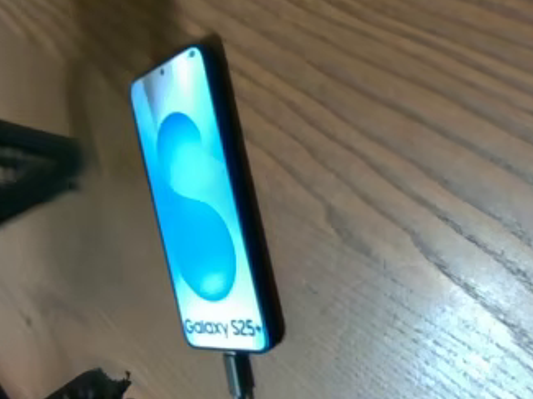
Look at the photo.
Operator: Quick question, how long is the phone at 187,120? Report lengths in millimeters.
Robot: Approximately 153 mm
